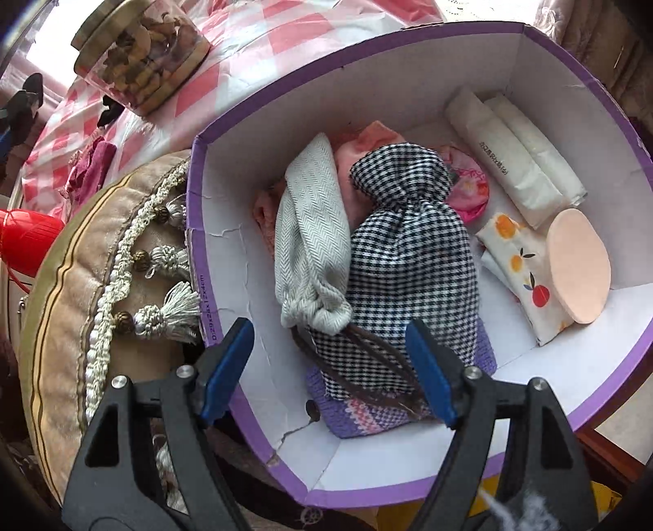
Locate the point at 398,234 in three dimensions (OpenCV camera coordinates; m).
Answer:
(0.037, -0.010, 0.132)

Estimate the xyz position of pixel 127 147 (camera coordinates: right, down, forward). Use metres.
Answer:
(-0.251, -0.132, 0.214)

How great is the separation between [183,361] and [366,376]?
104mm

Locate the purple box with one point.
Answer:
(469, 32)

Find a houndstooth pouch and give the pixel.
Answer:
(408, 266)

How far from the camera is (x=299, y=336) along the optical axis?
5.70 inches

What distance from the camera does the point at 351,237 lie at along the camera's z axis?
145mm

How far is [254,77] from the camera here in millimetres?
159

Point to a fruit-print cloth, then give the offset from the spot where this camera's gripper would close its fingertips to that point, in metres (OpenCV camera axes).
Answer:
(514, 261), offset (0.143, -0.031, 0.030)

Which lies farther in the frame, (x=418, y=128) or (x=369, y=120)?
(x=418, y=128)

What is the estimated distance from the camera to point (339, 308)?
119 mm

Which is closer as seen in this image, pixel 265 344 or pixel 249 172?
pixel 265 344

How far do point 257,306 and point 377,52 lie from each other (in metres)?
0.19

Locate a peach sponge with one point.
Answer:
(577,266)

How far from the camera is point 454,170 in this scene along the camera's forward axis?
181mm

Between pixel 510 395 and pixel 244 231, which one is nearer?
pixel 510 395

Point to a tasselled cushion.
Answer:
[102,286]

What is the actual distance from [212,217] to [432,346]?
0.14 meters

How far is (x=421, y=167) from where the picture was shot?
0.425ft

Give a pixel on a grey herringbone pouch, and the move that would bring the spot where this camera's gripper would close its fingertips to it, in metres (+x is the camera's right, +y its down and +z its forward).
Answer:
[309,237], offset (-0.012, -0.045, 0.004)

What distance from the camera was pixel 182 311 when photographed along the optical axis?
0.11 metres

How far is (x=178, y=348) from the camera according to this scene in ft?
0.34

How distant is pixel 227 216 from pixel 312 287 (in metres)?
0.09
